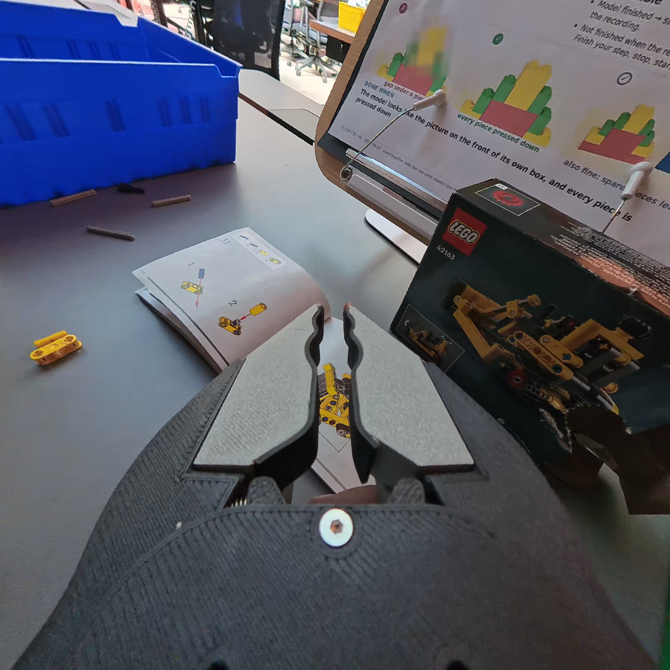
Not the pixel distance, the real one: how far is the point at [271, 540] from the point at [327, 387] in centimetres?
14.7 cm
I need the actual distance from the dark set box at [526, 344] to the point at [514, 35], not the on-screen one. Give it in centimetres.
21.8 cm
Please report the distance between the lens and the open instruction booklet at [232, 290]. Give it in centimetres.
20.3 cm
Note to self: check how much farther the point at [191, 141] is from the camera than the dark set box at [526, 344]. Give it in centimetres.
16.6 cm
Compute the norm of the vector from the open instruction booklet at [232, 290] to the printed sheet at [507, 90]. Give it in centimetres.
24.5 cm
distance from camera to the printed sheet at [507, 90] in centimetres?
20.3 cm
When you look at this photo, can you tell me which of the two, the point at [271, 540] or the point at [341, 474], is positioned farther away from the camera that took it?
the point at [341, 474]
